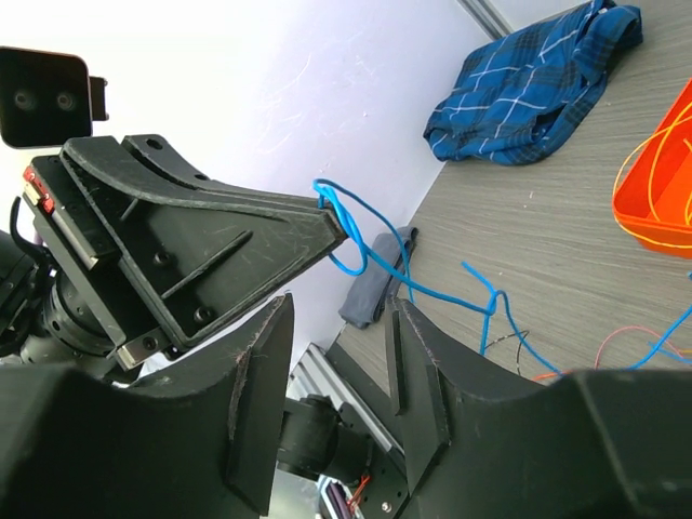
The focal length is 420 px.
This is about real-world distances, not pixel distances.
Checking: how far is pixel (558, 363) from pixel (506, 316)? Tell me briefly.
9.0 cm or so.

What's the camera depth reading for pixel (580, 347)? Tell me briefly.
40.2 cm.

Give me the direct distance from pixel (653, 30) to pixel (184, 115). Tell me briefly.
I get 66.6 cm.

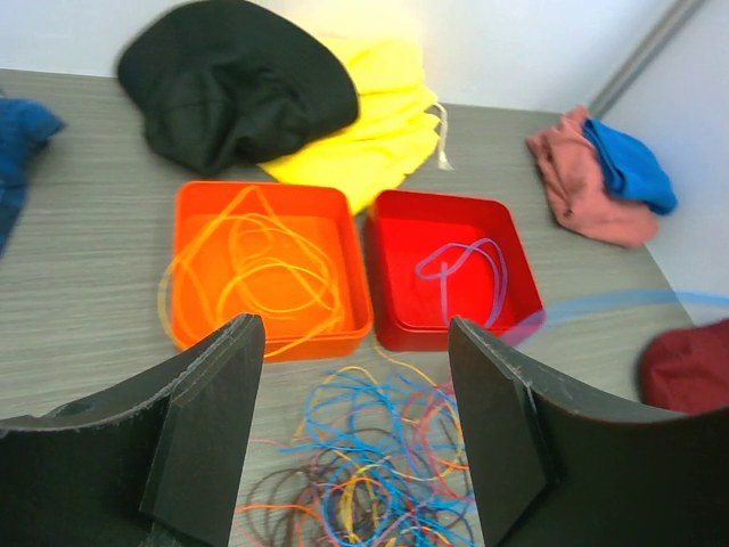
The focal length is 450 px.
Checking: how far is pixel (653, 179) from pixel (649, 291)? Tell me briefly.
16.6 cm or so.

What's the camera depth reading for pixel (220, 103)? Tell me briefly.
49.6 cm.

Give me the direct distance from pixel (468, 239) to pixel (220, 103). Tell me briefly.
I get 35.0 cm.

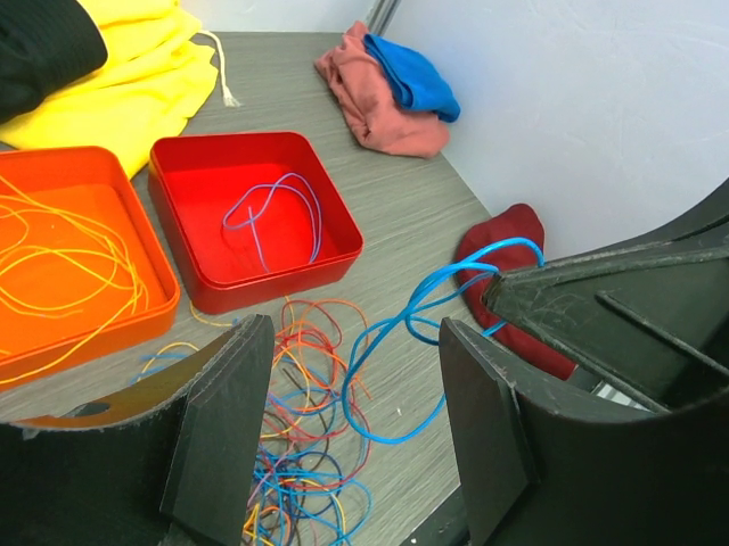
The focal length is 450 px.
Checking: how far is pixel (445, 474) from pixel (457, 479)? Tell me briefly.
1.4 cm or so.

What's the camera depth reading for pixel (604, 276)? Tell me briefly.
14.7 cm.

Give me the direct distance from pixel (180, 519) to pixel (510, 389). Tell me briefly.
I get 6.3 cm.

